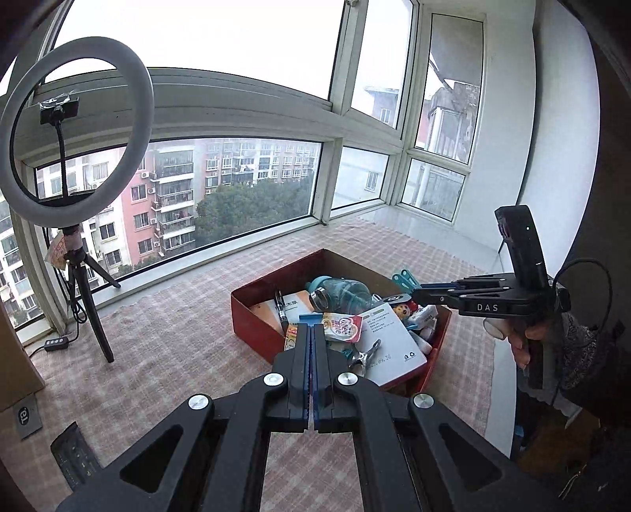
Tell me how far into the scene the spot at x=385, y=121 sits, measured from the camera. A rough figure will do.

Roughly 41 in

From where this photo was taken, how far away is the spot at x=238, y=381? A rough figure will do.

Roughly 12 in

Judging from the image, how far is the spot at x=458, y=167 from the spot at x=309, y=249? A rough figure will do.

Roughly 42 in

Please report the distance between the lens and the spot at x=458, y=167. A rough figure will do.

Roughly 44 in

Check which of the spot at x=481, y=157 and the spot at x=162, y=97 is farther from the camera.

The spot at x=481, y=157

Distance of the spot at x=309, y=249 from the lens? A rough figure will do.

Roughly 28 in

